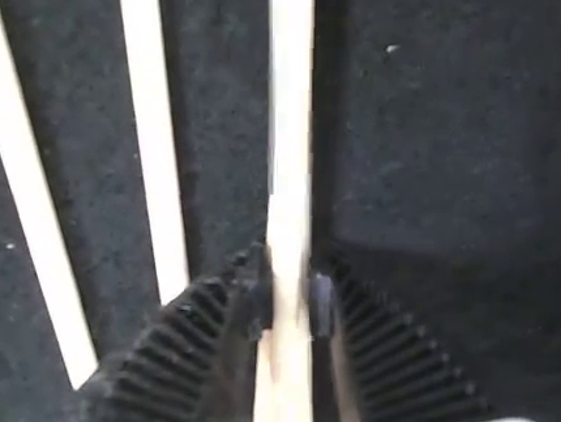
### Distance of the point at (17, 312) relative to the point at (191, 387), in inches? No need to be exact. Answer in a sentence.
The direct distance between the point at (191, 387) and the point at (17, 312) works out to 2 in.

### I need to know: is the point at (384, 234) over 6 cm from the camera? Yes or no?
Yes.

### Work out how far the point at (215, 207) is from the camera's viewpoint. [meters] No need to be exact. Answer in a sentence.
The z-distance from the camera to the point at (215, 207) is 0.12 m.

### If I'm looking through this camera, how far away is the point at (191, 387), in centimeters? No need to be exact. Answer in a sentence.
The point at (191, 387) lies at roughly 9 cm from the camera.

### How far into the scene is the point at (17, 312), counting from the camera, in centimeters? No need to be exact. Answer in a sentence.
In this image, the depth of the point at (17, 312) is roughly 13 cm.

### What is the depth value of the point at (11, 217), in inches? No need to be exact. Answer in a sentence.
Along the camera's viewing axis, the point at (11, 217) is 5 in out.

